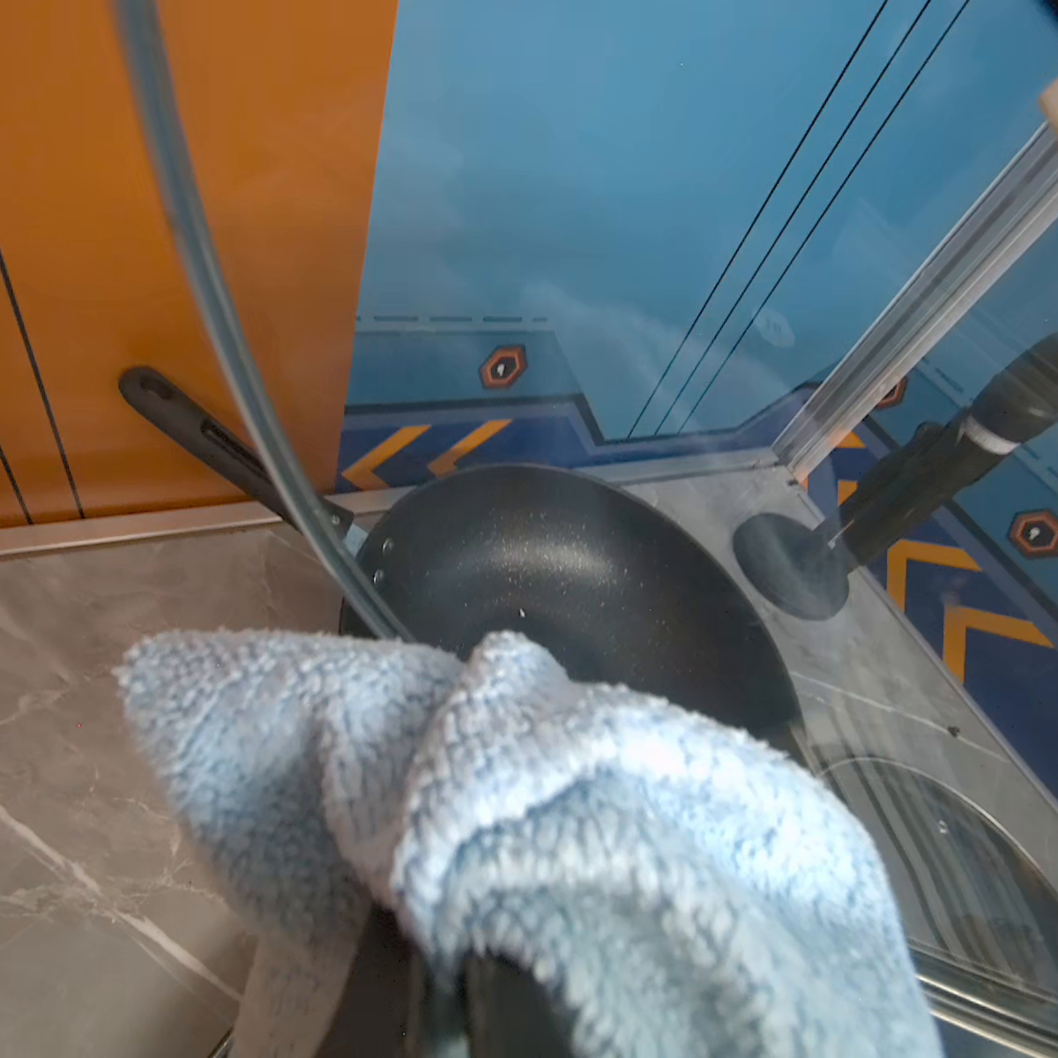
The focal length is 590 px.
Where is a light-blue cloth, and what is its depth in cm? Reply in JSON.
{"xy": [590, 835], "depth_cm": 7.2}
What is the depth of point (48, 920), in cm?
30.8
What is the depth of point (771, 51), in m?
0.38
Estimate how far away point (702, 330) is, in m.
0.56
